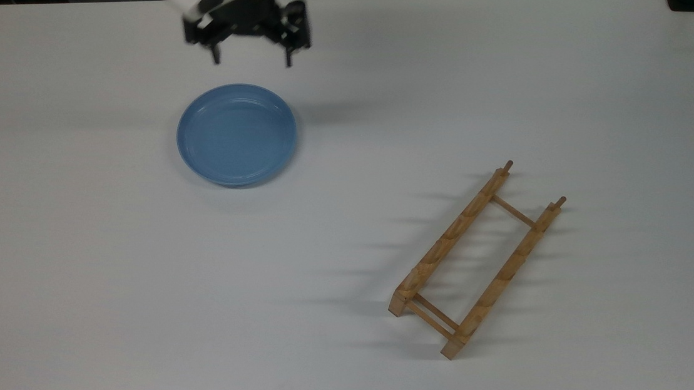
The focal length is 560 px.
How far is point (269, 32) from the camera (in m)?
0.660
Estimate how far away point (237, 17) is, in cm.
60.4
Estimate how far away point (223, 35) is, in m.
0.664
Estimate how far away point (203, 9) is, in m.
0.544
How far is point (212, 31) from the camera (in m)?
0.673
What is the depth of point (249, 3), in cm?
58.7
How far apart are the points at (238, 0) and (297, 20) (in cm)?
8.5
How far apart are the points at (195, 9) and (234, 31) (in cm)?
11.9
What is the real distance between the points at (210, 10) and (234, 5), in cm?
6.2
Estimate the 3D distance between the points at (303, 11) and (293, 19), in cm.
2.1
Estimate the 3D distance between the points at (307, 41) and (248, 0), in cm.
11.4
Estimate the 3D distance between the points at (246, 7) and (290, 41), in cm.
10.4
